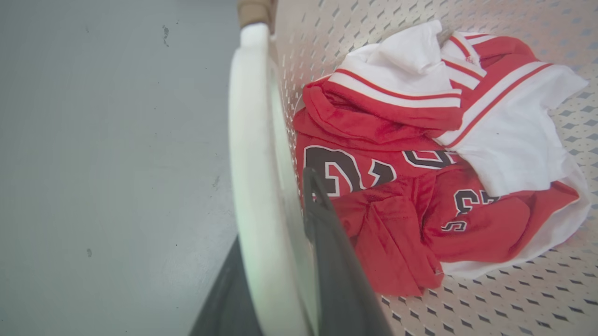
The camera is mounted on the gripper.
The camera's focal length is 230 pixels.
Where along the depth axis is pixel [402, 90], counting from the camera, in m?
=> 0.199 m.
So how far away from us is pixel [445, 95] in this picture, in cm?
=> 19.6 cm or so.
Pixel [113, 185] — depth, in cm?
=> 23.9 cm or so.
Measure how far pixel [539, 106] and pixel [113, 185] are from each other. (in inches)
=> 16.7 in
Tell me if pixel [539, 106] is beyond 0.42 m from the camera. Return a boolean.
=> False
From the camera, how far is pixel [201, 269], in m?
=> 0.236 m, roughly.
